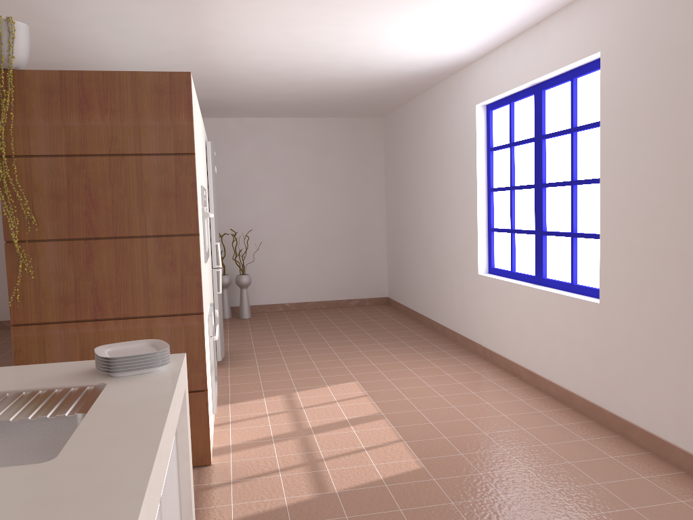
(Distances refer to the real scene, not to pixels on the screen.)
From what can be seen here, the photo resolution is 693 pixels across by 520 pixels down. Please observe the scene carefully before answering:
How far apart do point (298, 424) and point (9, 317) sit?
520 cm

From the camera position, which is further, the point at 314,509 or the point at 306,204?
the point at 306,204

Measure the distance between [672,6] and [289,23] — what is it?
2176mm

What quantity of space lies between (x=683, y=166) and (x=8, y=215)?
3.18m

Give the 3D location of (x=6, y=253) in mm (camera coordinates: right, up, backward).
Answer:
(-1612, 30, -2845)

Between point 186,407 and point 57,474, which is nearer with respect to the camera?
point 57,474

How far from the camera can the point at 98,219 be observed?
115 inches

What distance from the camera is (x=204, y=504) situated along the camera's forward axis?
2.70 metres

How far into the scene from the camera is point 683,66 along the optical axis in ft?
9.12

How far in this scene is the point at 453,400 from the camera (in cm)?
403

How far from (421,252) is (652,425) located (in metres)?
3.76

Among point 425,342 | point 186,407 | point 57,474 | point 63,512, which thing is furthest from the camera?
point 425,342

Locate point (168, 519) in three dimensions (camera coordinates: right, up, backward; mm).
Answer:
(-515, -752, -1740)

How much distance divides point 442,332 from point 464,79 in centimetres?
246

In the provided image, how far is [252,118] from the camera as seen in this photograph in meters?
7.62

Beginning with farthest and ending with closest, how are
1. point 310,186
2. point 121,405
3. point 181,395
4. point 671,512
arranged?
point 310,186 > point 671,512 > point 181,395 > point 121,405

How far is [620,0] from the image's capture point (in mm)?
3184

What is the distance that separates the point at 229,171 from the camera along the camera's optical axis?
7.61 meters

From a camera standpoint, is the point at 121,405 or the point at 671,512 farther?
the point at 671,512

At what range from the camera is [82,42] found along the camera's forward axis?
4106mm

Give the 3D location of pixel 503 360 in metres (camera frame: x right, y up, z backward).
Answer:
(1.24, -0.80, -4.75)

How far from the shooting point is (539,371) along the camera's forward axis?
13.9 ft

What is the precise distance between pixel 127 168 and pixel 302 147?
4.98 meters
